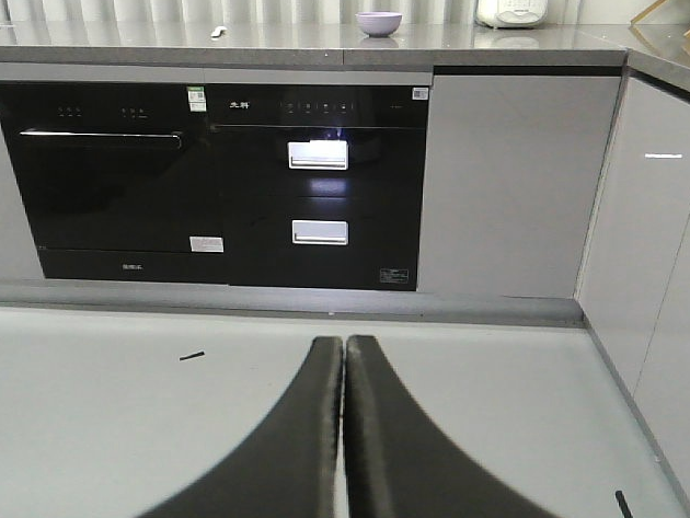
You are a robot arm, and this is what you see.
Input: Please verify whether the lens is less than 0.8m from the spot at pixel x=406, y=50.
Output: no
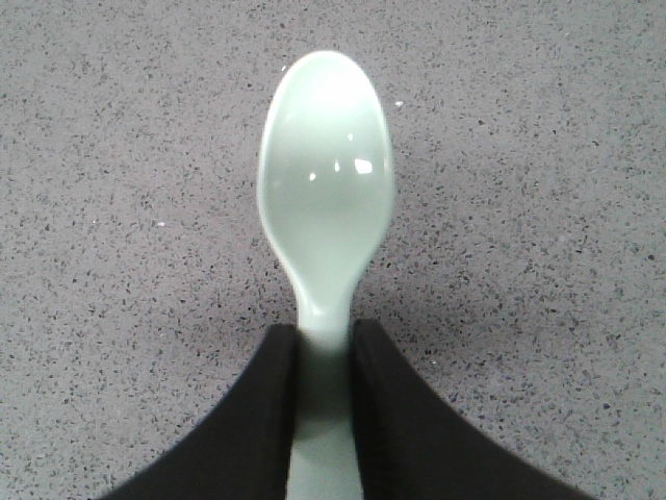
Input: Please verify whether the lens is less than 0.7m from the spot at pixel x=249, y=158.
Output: yes
